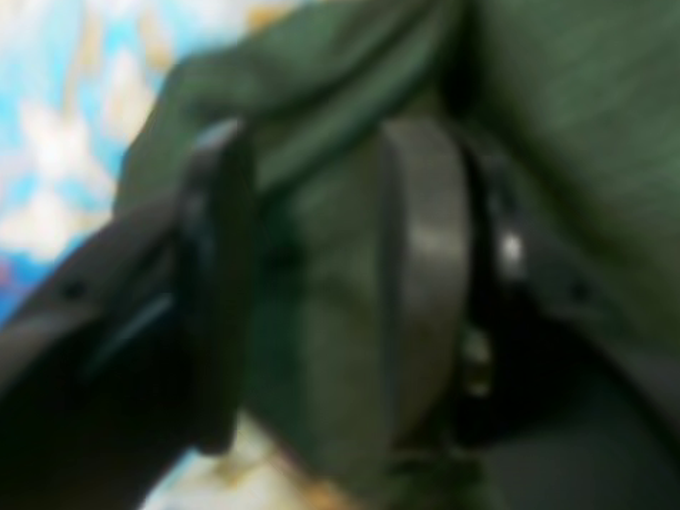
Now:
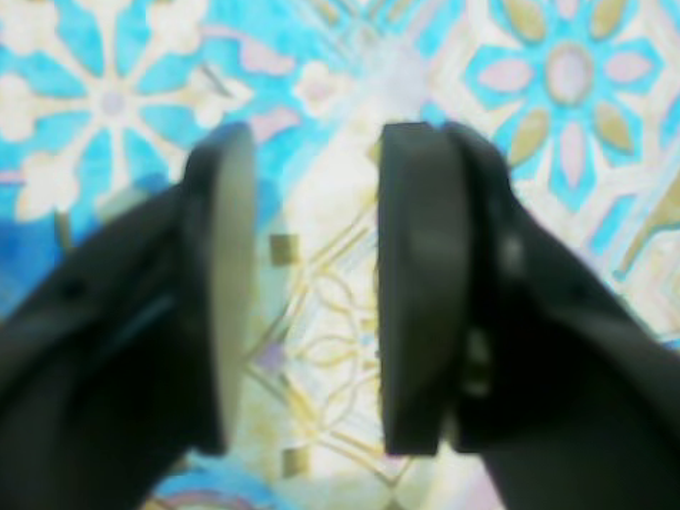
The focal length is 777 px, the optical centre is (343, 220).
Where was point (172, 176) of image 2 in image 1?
hidden
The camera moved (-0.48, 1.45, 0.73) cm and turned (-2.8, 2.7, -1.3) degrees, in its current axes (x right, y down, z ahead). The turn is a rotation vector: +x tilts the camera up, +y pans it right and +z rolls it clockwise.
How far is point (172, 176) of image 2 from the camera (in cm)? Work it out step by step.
In image 1: hidden, so can't triangulate
Estimated depth ≈ 17.5 cm
